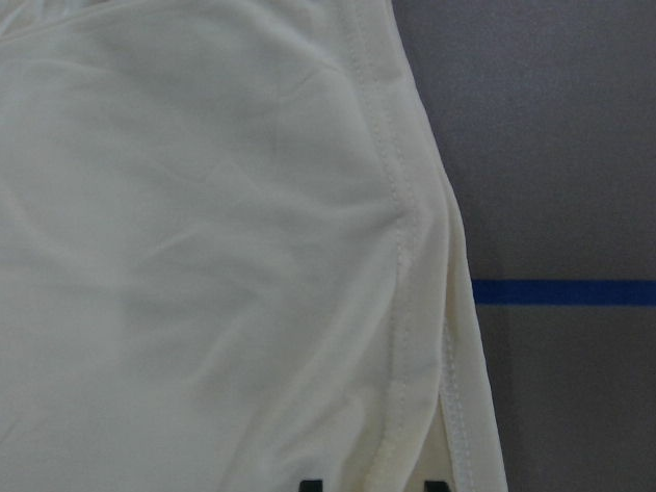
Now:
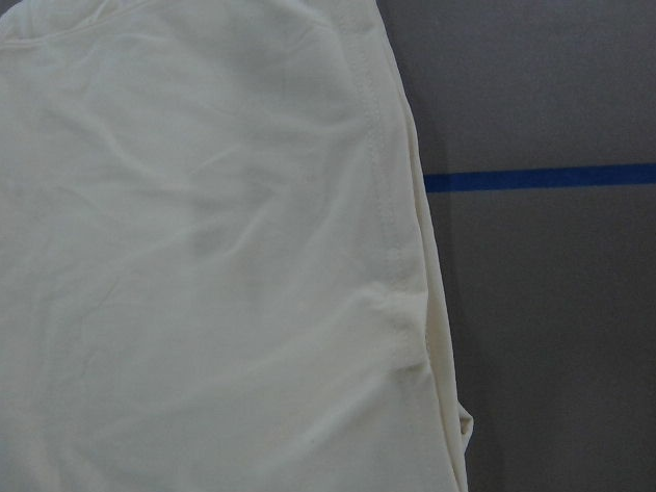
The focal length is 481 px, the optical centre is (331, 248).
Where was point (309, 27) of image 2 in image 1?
[312, 70]
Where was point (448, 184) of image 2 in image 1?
[503, 295]
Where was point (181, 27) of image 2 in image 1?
[126, 56]
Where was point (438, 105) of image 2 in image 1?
[486, 185]
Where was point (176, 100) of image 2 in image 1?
[115, 157]
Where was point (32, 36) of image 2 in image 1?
out of view
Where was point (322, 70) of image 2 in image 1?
[330, 130]
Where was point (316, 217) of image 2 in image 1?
[319, 336]
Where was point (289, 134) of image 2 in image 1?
[280, 215]
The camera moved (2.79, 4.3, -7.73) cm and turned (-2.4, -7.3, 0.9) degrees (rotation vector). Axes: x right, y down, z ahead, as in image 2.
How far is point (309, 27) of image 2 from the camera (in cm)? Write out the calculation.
In image 1: (312, 70)
Lens distortion: small
Corrected for the turn = (312, 70) rotated by (2.4, 7.3, -0.9) degrees = (371, 46)
Parallax in x = 371 − 309 = 62 px
Pixels from centre = 371 − 331 = 40 px
Depth = (focal length × move right − pixels from centre × move ahead) / parallax = (481 × 2.79 − 40 × (-7.73)) / 62 = (1341.99 − (-309.2)) / 62 = 1651.19 / 62 = 26.6 cm
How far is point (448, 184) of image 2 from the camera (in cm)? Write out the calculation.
In image 1: (503, 295)
Lens distortion: small
Corrected for the turn = (503, 295) rotated by (2.4, 7.3, -0.9) degrees = (576, 273)
Parallax in x = 576 − 448 = 128 px
Pixels from centre = 576 − 331 = 245 px
Depth = (focal length × move right − pixels from centre × move ahead) / parallax = (481 × 2.79 − 245 × (-7.73)) / 128 = (1341.99 − (-1893.85)) / 128 = 3235.84 / 128 = 25.3 cm
